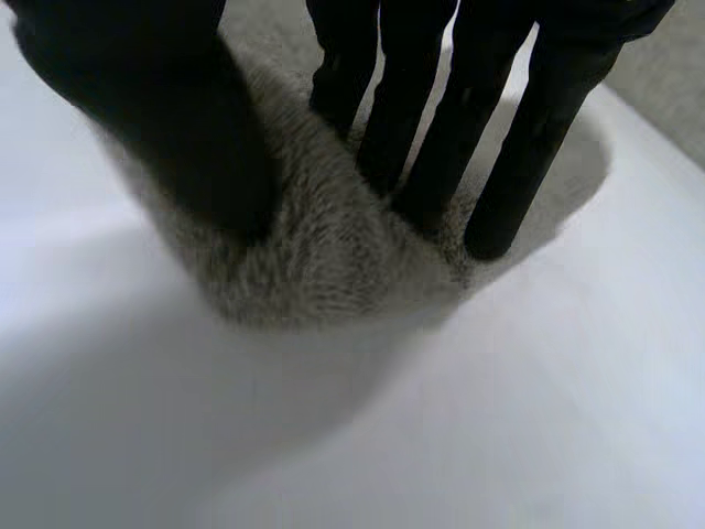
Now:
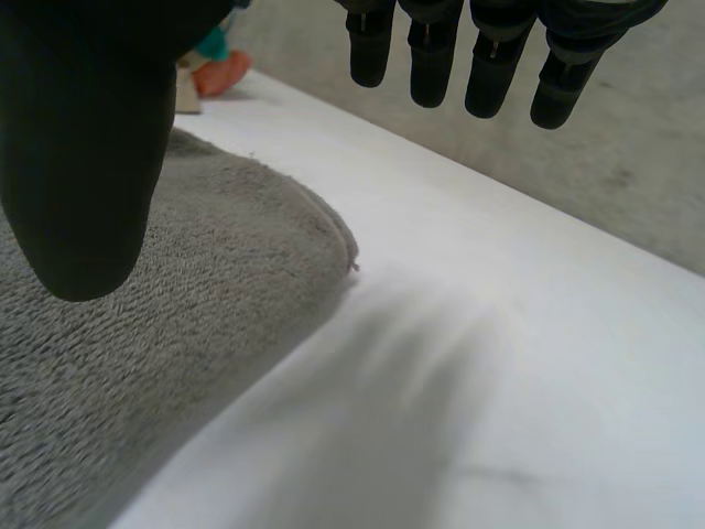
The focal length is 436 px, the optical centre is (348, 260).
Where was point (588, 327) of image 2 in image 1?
[623, 194]
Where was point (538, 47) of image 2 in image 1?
out of view
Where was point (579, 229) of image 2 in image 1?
[651, 135]
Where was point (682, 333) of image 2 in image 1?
out of view
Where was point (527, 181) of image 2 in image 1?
[615, 74]
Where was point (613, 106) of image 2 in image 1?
out of view
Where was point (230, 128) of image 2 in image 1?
out of view
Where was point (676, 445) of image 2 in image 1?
[663, 292]
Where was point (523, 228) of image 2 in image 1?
[593, 108]
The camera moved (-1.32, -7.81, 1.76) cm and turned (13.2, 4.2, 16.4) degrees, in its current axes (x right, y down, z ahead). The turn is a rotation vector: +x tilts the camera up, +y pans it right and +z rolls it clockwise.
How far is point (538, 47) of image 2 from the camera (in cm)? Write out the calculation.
Same point in image 1: out of view, so can't triangulate
Estimated depth ~ 57.8 cm
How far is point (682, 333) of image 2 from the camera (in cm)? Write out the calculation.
Same point in image 1: out of view, so can't triangulate
Estimated depth ~ 37.3 cm
